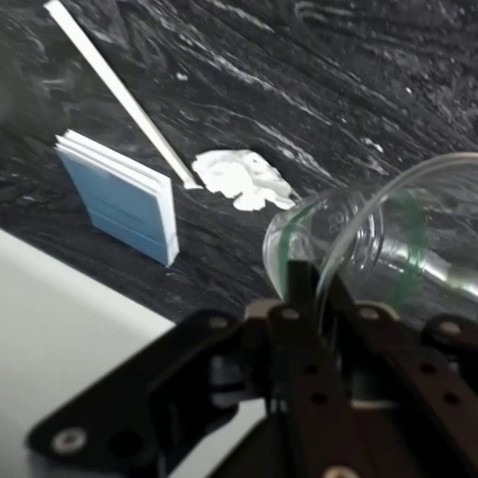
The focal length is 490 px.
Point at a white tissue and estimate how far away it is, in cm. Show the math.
Location: (239, 176)
Opposite edges: (234, 197), (260, 156)
Apparent size = √((260 - 234)² + (197 - 156)²) = 49 px
Actual size ≈ 4.7 cm
Depth = focal length · actual size / apparent size = 490 · 4.7 / 49 = 47.0 cm
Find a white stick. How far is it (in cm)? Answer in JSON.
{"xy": [147, 129], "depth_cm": 52.4}
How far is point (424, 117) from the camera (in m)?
0.338
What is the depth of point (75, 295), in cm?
78.9
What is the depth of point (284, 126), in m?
0.419
